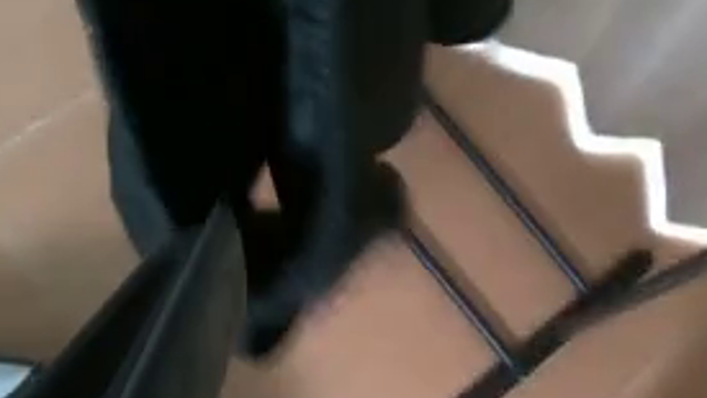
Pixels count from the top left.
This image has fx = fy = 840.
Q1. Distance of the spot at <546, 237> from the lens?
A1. 1.19 m

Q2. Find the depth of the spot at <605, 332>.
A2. 1.17 m

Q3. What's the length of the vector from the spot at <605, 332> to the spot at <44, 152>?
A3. 0.83 m

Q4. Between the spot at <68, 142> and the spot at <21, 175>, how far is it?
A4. 0.08 m

